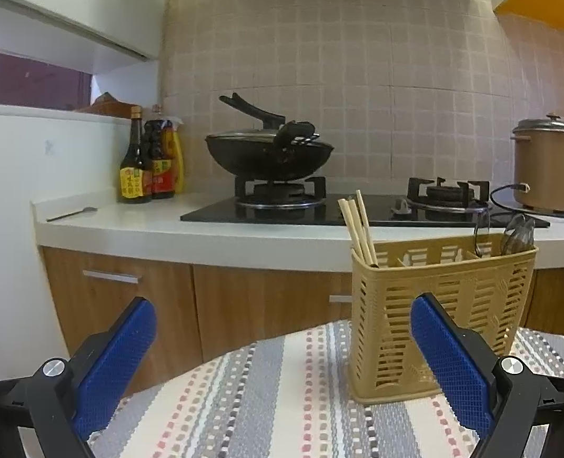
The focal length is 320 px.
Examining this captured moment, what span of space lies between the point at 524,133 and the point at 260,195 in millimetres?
731

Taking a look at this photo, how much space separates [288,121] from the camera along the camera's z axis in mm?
1018

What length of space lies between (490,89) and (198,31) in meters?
1.06

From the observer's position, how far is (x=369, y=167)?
39.60 inches

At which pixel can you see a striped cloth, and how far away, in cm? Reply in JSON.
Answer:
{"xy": [274, 430], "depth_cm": 25.3}

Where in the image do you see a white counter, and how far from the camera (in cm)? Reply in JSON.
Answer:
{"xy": [284, 238], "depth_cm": 47.2}

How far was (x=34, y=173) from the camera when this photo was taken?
560 mm

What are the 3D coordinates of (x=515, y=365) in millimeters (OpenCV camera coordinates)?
(61, 37, 63)

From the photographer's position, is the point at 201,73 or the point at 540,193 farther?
the point at 201,73

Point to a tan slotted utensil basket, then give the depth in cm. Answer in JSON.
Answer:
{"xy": [395, 326], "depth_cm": 25.7}

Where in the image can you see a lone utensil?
[73,213]

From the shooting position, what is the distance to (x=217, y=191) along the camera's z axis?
3.627ft

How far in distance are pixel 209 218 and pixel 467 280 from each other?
45.9cm

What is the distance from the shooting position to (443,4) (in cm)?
83.1

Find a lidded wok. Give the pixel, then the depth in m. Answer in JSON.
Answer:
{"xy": [269, 150], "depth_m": 0.638}

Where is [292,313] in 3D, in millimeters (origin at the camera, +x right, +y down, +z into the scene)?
(17, 137, 515)

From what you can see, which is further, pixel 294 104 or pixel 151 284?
pixel 294 104

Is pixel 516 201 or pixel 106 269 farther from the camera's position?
pixel 516 201

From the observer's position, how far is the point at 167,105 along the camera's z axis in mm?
1074

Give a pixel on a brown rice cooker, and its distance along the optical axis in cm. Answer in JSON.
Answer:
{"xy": [552, 168], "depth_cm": 60.3}

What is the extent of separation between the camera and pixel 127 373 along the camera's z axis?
0.09 meters

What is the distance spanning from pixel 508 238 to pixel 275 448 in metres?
0.30

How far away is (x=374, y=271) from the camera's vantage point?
243 mm
